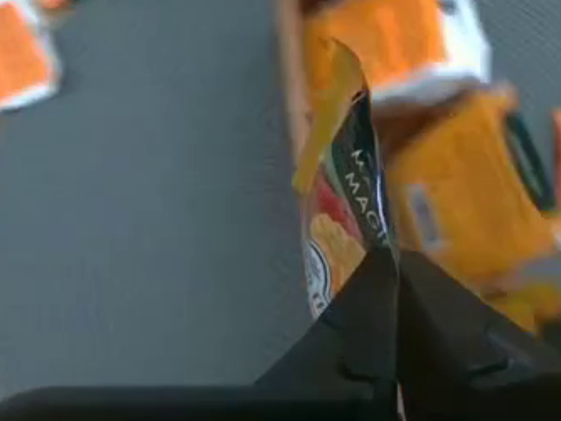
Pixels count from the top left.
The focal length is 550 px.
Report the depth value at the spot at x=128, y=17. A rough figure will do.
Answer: 30 centimeters
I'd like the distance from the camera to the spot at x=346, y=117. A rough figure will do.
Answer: 12 centimeters
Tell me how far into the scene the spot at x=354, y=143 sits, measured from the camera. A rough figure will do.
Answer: 12 centimeters
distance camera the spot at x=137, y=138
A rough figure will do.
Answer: 27 centimeters
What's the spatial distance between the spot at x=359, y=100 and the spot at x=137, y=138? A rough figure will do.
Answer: 18 centimeters
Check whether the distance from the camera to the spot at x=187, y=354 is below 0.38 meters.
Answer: Yes
